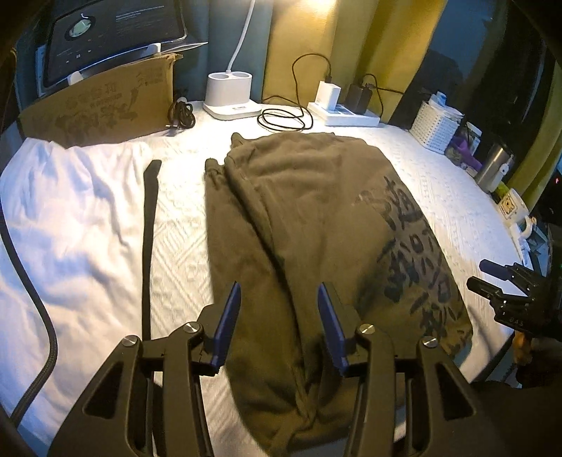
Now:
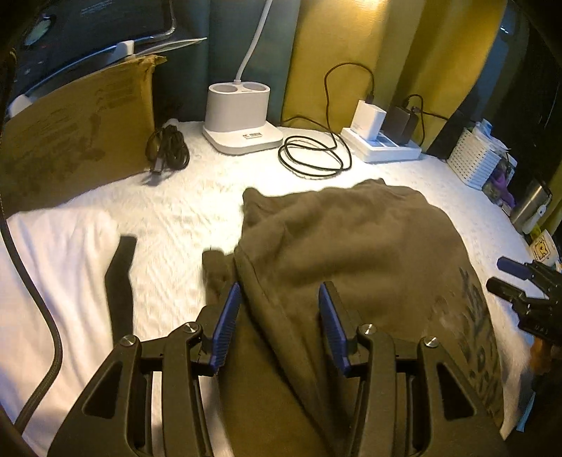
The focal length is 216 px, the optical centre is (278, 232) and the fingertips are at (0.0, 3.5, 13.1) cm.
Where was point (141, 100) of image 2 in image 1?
[166, 81]
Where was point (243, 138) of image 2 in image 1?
[233, 110]
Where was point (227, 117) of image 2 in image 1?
[221, 95]
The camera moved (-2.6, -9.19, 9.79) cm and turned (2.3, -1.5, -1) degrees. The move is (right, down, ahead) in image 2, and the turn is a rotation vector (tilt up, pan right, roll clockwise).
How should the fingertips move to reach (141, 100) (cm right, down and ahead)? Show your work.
Match in image 1: (166, 81)
Lens distortion: too large to triangulate
Depth ≈ 14.4 cm
Right of the camera ≈ -13.0 cm
Down from the camera ≈ -12.5 cm
Offset = (right, down, depth) − fingertips = (-13.0, -12.5, 14.4) − (0.0, 3.5, 13.1) = (-13.0, -16.0, 1.3) cm
Is that point where the fingertips would close? no
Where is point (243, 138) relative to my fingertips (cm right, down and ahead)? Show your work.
Match in image 1: (233, 110)
Lens distortion: too large to triangulate
Depth ≈ 26.2 cm
Right of the camera ≈ -4.6 cm
Down from the camera ≈ -12.3 cm
Offset = (right, down, depth) − fingertips = (-4.6, -12.3, 26.2) − (0.0, 3.5, 13.1) = (-4.6, -15.8, 13.1) cm
Is that point where the fingertips would close? no
